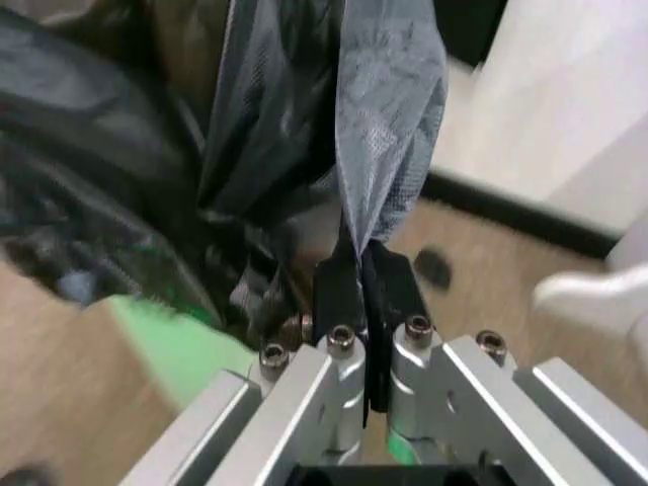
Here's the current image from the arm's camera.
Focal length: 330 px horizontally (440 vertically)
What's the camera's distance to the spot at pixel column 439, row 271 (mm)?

Roughly 497 millimetres

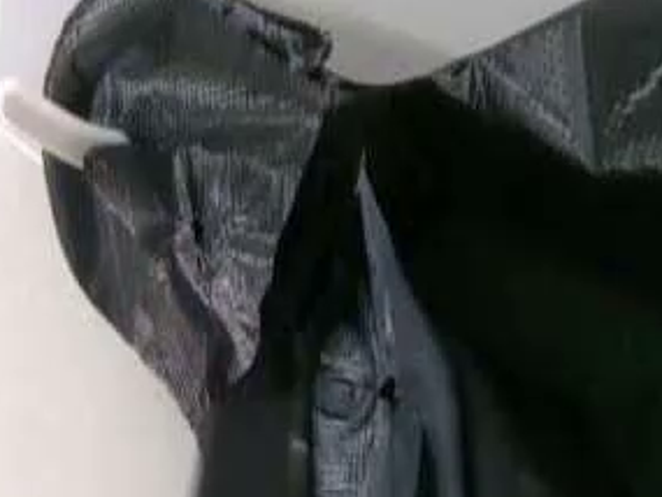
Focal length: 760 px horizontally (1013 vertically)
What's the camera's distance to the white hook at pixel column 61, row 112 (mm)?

Roughly 132 millimetres

